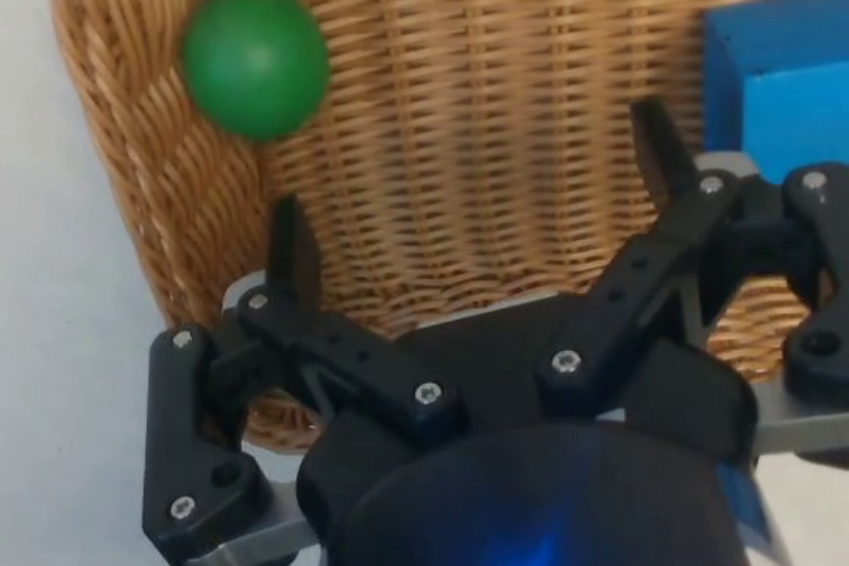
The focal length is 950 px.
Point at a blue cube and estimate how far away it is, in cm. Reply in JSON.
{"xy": [774, 50], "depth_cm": 25.4}
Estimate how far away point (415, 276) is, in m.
0.350
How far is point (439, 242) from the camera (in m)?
0.341
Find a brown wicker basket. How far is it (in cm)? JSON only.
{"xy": [462, 173], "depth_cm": 32.2}
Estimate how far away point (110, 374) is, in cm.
40.7
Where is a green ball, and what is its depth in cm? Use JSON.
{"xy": [253, 56], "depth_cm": 27.1}
